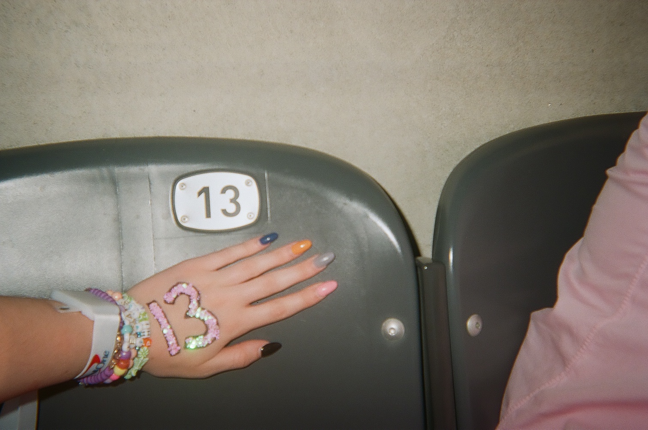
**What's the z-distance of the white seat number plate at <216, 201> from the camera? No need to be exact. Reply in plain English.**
The white seat number plate at <216, 201> is at a depth of 37 centimeters.

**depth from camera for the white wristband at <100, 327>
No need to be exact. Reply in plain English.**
Judging by eye, the white wristband at <100, 327> is 33 centimeters from the camera.

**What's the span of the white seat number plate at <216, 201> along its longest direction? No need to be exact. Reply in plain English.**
Lengthwise, the white seat number plate at <216, 201> comes in at around 7 centimeters.

